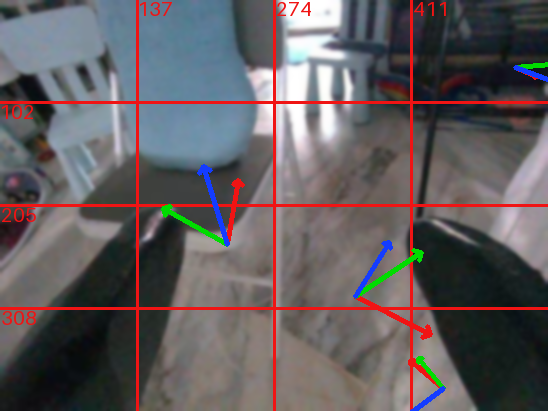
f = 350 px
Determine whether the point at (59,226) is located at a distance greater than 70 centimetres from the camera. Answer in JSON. {"value": true}
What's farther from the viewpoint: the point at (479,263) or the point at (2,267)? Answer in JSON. {"value": "point at (2,267)"}
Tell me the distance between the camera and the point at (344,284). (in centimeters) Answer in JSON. {"value_cm": 97.0}
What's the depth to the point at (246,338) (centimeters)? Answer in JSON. {"value_cm": 88.8}
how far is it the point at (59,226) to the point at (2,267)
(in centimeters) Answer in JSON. {"value_cm": 22.3}
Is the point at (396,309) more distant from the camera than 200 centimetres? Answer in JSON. {"value": false}
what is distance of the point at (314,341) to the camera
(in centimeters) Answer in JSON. {"value_cm": 86.3}
